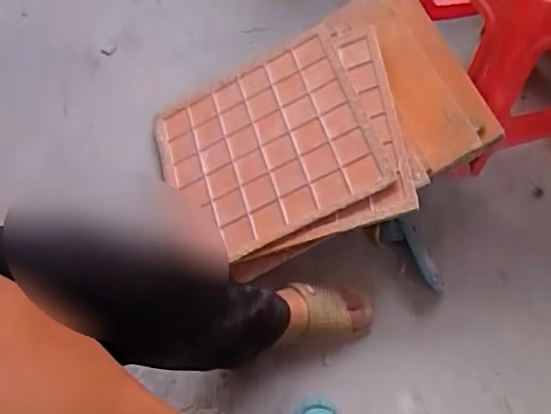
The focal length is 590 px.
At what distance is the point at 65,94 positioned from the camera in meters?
1.07

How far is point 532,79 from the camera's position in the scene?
3.521ft

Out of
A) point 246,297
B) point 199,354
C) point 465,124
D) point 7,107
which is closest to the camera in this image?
point 199,354

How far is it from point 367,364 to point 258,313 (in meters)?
0.21

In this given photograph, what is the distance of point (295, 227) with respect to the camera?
0.87 metres

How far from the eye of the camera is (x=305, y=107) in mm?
920

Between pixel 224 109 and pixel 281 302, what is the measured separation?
342 millimetres

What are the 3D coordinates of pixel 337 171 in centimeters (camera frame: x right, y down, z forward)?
(9.3, -5.3, 87.0)

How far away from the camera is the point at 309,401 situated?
2.715 ft

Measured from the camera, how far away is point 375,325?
91.0 cm

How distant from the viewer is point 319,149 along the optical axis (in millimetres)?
896

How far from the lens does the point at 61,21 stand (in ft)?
3.75

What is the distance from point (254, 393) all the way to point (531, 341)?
42.9 centimetres

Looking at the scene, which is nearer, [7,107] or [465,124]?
[465,124]

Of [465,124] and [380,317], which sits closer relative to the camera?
[465,124]

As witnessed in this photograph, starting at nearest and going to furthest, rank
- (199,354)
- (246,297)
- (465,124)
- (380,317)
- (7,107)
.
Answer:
(199,354) < (246,297) < (465,124) < (380,317) < (7,107)

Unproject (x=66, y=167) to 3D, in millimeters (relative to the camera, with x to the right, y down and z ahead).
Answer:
(-352, -67, 1015)

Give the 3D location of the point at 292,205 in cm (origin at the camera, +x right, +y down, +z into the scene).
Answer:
(2.5, -0.2, 88.7)

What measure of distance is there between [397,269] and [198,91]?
454mm

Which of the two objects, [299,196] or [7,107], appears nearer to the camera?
[299,196]

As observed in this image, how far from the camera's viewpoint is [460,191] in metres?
1.02

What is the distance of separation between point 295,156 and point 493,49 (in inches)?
12.92

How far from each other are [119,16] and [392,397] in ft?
2.89
